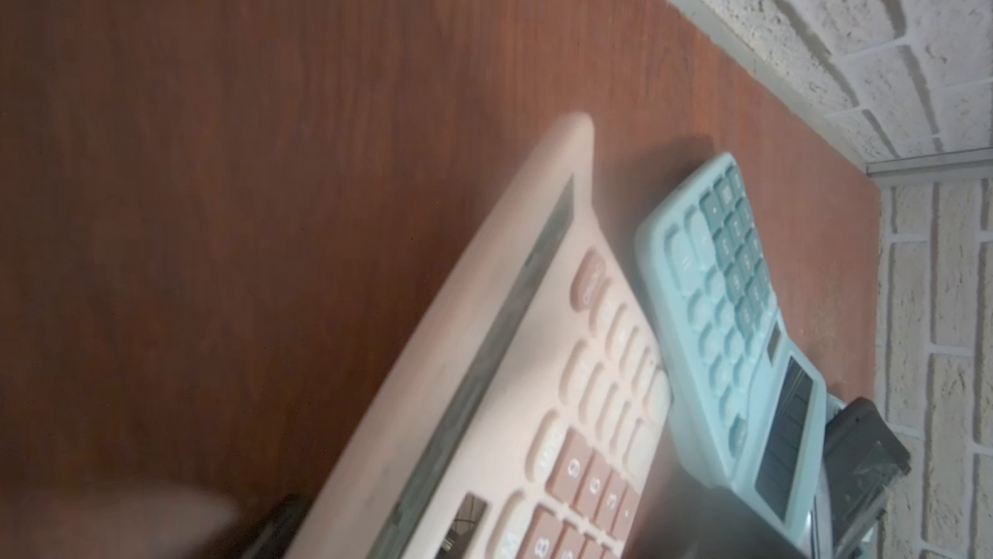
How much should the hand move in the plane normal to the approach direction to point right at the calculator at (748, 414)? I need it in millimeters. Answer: 106 mm to the right and 52 mm down
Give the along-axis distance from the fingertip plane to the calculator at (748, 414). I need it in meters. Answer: ~0.077 m
